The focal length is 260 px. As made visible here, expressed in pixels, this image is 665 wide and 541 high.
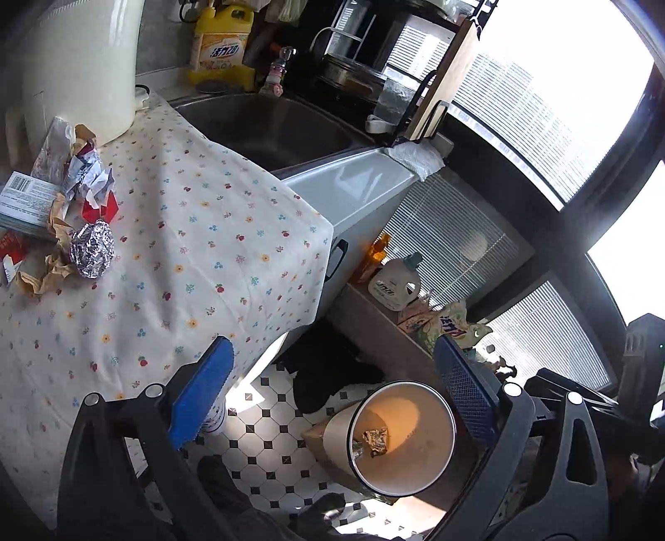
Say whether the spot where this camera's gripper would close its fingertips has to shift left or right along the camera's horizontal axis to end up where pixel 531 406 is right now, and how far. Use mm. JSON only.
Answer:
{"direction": "right", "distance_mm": 63}

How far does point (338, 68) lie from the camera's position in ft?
1.499

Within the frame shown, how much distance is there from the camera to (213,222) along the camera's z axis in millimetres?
227

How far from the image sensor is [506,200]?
590 mm

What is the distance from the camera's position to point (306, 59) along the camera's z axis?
1.521 ft

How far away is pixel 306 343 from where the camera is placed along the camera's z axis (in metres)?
1.159

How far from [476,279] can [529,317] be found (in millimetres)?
258

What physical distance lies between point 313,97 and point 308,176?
1.118 feet

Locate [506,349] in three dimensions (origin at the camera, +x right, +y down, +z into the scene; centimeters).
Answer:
(69.3, 33.1, 80.5)

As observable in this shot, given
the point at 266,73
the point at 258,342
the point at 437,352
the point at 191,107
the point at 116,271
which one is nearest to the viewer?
the point at 437,352

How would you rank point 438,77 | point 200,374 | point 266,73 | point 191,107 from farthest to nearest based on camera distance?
point 266,73 → point 191,107 → point 438,77 → point 200,374

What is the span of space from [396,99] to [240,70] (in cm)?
38.2

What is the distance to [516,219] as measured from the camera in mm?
594

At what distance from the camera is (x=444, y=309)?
0.835 metres

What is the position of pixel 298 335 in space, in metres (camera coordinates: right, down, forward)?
(-0.130, 0.266, 0.963)

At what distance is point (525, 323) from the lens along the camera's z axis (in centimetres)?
71.1

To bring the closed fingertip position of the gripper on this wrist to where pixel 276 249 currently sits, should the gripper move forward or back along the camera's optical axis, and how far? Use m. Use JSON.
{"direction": "forward", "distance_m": 0.110}

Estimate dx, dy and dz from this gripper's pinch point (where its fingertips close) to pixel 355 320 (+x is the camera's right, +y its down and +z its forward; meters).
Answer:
(0.098, 0.194, 0.934)

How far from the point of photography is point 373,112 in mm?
488

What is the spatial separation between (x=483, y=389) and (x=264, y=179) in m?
0.288

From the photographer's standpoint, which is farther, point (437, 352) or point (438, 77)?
point (438, 77)

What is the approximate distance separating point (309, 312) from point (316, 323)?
883mm

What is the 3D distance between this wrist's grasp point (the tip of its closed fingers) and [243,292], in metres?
0.110

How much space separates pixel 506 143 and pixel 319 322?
1085 millimetres

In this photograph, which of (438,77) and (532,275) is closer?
(438,77)

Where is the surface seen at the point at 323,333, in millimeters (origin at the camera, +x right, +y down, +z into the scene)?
(-42, 327, 1212)

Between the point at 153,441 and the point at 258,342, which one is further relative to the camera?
the point at 258,342
